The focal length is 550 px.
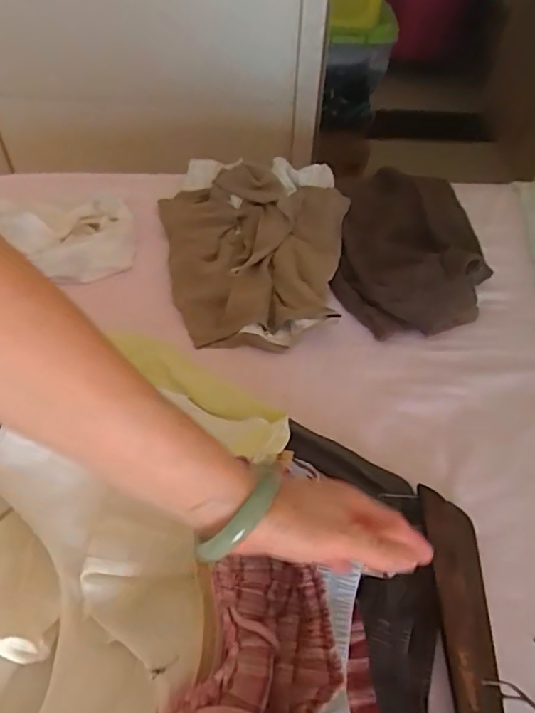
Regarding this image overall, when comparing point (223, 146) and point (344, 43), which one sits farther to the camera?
point (344, 43)

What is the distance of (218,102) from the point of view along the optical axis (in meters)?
1.27

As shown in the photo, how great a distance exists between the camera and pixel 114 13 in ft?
3.82

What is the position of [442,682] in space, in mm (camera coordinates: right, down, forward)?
(142, 264, 449)

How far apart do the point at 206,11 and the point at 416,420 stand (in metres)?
0.95

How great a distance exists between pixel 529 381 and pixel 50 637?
0.56 meters

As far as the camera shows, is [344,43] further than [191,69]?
Yes

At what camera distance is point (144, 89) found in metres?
1.28

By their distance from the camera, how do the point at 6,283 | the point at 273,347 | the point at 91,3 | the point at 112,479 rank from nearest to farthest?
the point at 6,283, the point at 112,479, the point at 273,347, the point at 91,3

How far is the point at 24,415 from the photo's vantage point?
10.86 inches

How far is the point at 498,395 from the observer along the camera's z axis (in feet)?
2.10

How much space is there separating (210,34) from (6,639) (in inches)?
45.93

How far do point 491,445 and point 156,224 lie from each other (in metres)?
0.53

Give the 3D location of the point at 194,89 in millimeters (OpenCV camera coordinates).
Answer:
(-165, -606, 1256)

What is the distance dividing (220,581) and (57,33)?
130.9cm

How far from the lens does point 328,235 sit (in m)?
0.79

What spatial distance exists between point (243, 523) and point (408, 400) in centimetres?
37.8

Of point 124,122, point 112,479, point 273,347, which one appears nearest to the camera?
point 112,479

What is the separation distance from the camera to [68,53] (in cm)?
125.9

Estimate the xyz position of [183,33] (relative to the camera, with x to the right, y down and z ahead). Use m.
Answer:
(-0.177, -0.679, 1.164)

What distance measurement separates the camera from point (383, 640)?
0.46m

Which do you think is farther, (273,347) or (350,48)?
(350,48)

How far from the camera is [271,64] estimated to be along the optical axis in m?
1.20
